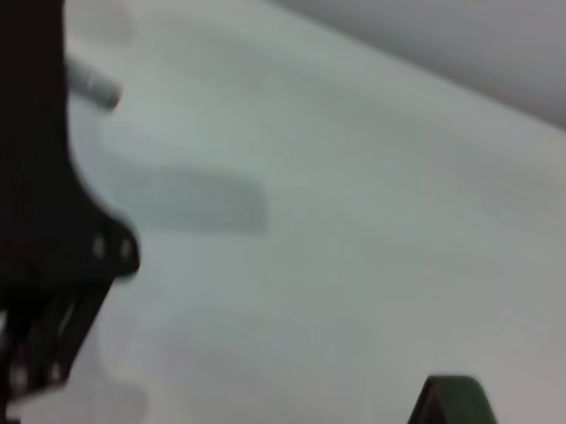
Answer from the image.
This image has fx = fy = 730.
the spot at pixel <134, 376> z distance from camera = 300 millimetres.
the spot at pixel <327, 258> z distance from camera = 417 millimetres.
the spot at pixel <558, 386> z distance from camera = 436 millimetres.
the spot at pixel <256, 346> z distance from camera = 342 millimetres.
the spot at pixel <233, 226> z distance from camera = 401 millimetres.
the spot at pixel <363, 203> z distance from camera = 476 millimetres.
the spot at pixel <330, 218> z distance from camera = 446 millimetres.
